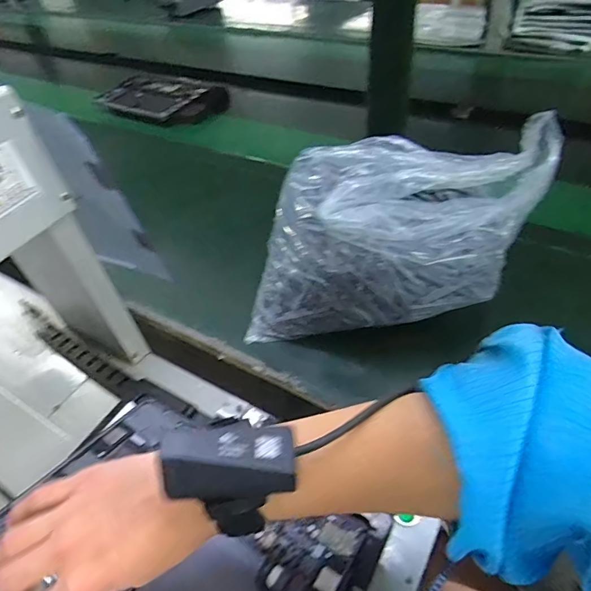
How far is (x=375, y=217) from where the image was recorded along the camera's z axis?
45.3cm

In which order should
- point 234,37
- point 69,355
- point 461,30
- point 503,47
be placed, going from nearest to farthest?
point 69,355 → point 503,47 → point 461,30 → point 234,37

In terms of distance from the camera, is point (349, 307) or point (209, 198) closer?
point (349, 307)

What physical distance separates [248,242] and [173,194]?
6.78 inches

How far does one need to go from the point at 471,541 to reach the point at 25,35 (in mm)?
2393

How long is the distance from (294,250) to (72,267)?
0.801ft

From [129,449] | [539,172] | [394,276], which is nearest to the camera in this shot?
[129,449]

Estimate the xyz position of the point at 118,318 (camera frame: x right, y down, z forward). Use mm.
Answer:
(-220, 29, 555)

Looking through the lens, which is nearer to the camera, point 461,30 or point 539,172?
point 539,172

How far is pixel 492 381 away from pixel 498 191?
0.386 meters

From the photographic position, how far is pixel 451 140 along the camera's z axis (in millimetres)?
862

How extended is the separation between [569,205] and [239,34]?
116.8 cm

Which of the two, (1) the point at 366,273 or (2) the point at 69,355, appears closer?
(1) the point at 366,273

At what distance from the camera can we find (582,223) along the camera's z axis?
35.16 inches

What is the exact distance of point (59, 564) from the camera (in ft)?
0.838

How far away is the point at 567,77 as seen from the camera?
1.005 metres

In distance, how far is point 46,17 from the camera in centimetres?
184.8

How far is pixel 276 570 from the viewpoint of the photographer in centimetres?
34.3

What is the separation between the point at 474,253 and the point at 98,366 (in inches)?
19.08

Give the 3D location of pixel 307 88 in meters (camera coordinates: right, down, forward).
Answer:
(0.029, -0.497, 1.073)

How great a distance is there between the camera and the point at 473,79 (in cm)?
103.5

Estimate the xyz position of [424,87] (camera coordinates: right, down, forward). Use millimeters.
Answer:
(338, -546, 1172)

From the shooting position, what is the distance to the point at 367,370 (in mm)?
517
